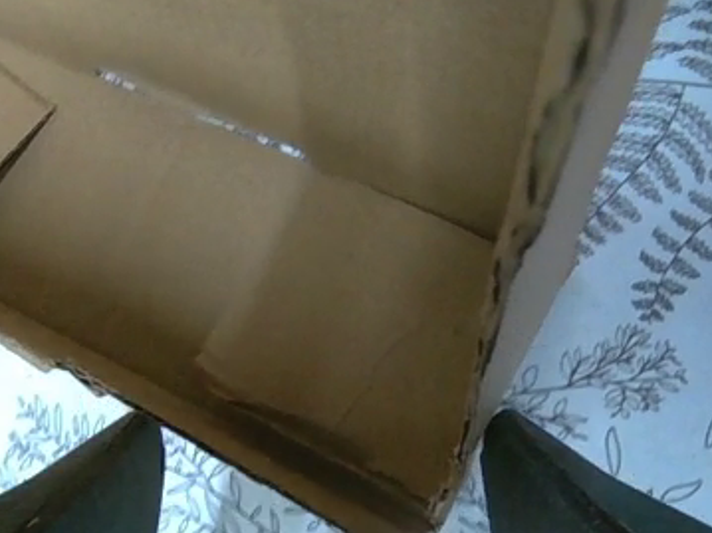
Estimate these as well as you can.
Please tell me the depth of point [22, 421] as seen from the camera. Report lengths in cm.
20.2 centimeters from the camera.
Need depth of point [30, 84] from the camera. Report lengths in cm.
Its depth is about 21.0 centimeters.
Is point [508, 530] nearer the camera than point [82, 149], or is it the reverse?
That would be point [508, 530].
